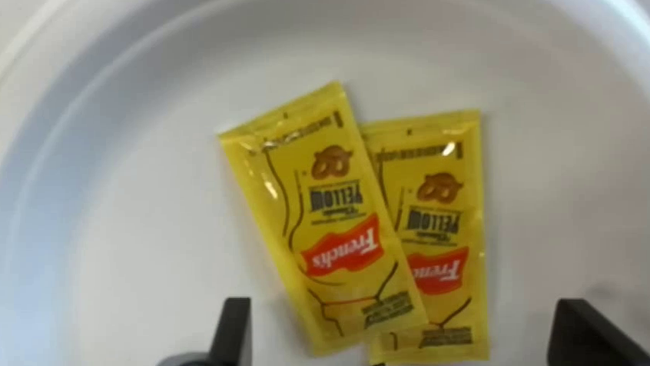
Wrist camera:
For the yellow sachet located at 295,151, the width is 3.6 cm.
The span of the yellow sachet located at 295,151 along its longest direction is 7.4 cm.
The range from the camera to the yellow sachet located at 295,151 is 15.7 cm.
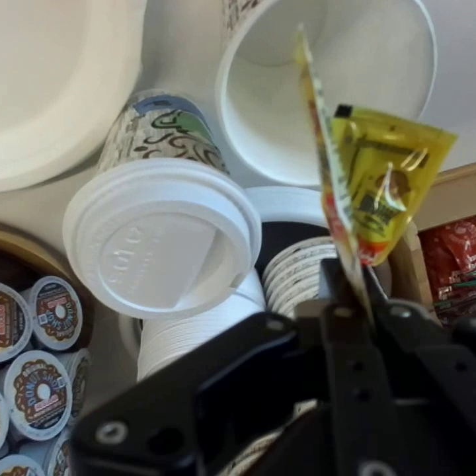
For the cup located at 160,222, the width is 7.9 cm.
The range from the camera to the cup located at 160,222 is 20.4 cm.
